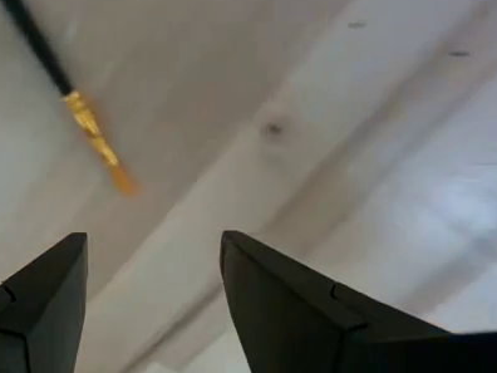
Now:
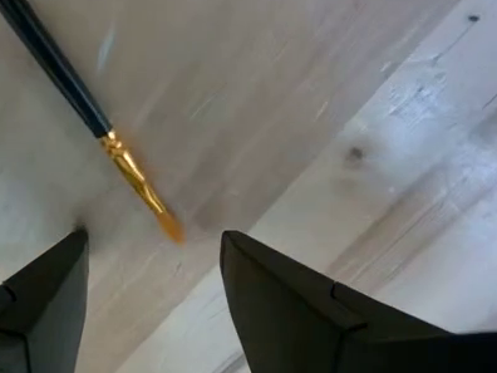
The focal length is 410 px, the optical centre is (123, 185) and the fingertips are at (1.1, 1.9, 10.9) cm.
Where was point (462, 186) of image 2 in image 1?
[364, 164]
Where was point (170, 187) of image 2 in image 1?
[121, 143]
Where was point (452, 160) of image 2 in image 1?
[356, 139]
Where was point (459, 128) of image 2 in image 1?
[359, 112]
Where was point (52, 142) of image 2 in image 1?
[29, 98]
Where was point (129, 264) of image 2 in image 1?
[89, 210]
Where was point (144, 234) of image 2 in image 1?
[102, 184]
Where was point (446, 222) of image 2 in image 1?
[356, 200]
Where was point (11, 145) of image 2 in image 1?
out of view
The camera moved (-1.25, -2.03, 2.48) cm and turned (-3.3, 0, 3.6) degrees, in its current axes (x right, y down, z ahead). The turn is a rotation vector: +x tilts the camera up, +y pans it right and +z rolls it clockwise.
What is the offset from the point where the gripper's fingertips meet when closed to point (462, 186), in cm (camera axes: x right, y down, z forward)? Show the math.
In image 1: (364, 164)
Lens distortion: small
Without the rotation = (364, 164) rotated by (3.3, 0, -3.6) degrees = (363, 125)
Shift in x = 363 - 462 = -99 px
Pixels from centre = 363 - 123 = 240 px
Depth = (focal length * move right - pixels from centre * move ahead) / shift = (410 * (-1.25) - 240 * 2.48) / (-99) = (-512.5 - 595.2) / (-99) = -1107.7 / (-99) = 11.2 cm
Right of the camera = (x - centre x) * depth / focal length = (462 - 123) * 11.2 / 410 = 9.3 cm
Down from the camera = (y - centre y) * depth / focal length = (186 - 185) * 11.2 / 410 = 0.0 cm
From the fingertips = (right, down, depth) - fingertips = (9.3, 0.0, 11.2) - (1.1, 1.9, 10.9) = (8.2, -1.9, 0.3) cm
Between the fingers? no
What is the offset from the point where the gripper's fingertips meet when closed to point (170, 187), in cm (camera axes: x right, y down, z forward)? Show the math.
In image 1: (121, 143)
Lens distortion: small
Without the rotation = (121, 143) rotated by (3.3, 0, -3.6) degrees = (118, 119)
Shift in y = 119 - 187 = -68 px
Pixels from centre = 119 - 185 = -66 px
Depth = (focal length * move down - pixels from centre * move ahead) / shift = (410 * (-2.03) - (-66) * 2.48) / (-68) = (-832.3 - (-163.68)) / (-68) = -668.62 / (-68) = 9.8 cm
Right of the camera = (x - centre x) * depth / focal length = (170 - 123) * 9.8 / 410 = 1.1 cm
Down from the camera = (y - centre y) * depth / focal length = (187 - 185) * 9.8 / 410 = 0.0 cm
From the fingertips = (right, down, depth) - fingertips = (1.1, 0.0, 9.8) - (1.1, 1.9, 10.9) = (0.0, -1.9, -1.1) cm
Between the fingers? no
